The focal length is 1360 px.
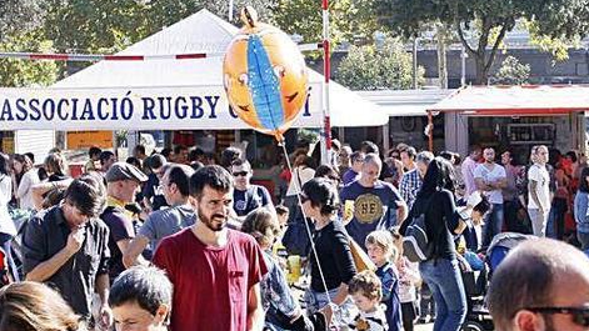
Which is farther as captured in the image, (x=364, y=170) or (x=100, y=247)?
(x=364, y=170)

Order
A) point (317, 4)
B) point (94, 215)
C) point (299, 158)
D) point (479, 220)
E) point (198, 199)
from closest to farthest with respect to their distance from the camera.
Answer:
point (198, 199) < point (94, 215) < point (479, 220) < point (299, 158) < point (317, 4)

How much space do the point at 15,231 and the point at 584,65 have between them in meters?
58.8

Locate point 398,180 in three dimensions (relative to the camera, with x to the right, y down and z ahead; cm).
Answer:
(140, 20, 1829)

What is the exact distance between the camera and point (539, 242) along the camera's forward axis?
304cm

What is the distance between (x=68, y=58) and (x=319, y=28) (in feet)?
86.2

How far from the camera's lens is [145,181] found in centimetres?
1460

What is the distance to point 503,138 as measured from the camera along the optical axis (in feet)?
87.9

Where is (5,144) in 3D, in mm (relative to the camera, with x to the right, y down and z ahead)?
(-6669, -489, 31718)

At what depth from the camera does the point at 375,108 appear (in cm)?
2243

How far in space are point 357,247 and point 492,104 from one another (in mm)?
13936

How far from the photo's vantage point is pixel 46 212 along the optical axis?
7.99 m

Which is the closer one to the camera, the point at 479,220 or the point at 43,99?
the point at 479,220

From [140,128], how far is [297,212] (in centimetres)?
687

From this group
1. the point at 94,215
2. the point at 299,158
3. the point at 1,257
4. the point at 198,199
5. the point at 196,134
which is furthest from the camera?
the point at 196,134

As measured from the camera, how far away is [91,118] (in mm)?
19264

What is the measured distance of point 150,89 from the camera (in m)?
19.2

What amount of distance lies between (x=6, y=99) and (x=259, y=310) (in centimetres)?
1285

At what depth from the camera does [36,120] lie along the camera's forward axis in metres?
18.9

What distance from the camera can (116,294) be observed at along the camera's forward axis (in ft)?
16.0

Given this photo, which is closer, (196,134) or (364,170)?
(364,170)

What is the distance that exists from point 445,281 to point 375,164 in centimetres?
170

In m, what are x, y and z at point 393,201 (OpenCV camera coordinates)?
(0.87, 0.32, 11.99)
